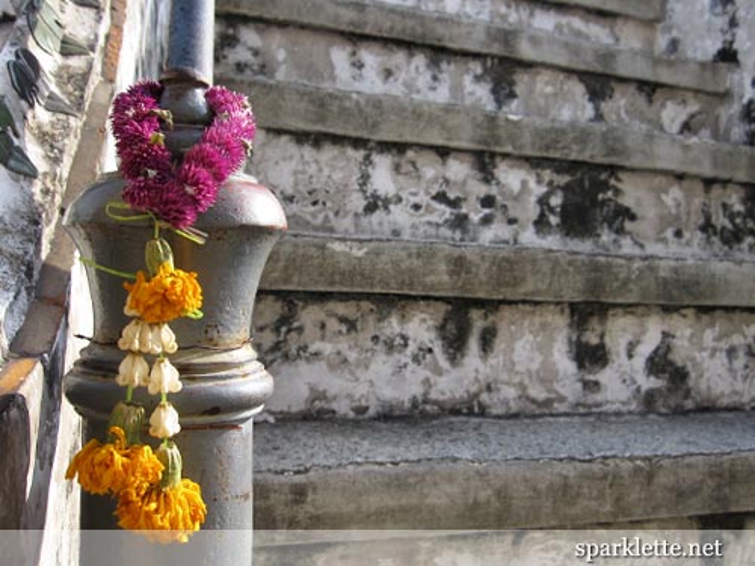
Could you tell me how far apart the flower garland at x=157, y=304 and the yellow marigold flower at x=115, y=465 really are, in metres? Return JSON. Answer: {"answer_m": 0.101}
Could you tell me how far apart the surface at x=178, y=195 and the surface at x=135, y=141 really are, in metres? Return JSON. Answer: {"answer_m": 0.054}
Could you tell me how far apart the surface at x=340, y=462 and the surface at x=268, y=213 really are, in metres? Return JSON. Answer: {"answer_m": 0.369}
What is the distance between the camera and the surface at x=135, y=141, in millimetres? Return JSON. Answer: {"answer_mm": 773}
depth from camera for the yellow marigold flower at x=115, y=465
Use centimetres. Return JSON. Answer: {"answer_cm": 73.1}
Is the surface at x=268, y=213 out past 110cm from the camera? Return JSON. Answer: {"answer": false}
